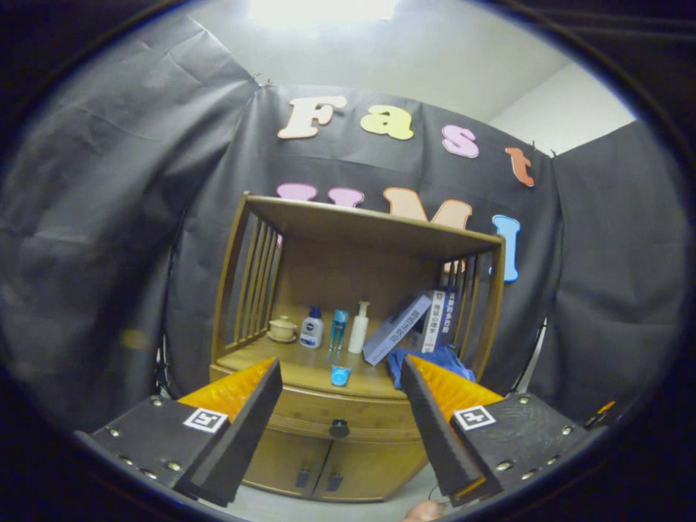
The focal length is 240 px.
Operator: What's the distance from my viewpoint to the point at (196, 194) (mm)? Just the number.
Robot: 745
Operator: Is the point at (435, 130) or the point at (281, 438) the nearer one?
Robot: point at (281, 438)
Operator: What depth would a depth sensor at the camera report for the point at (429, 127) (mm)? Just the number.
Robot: 934
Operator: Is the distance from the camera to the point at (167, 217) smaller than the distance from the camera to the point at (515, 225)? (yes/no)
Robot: Yes
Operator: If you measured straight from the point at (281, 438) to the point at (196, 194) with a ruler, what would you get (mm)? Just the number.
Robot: 939
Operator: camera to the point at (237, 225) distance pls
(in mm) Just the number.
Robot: 449
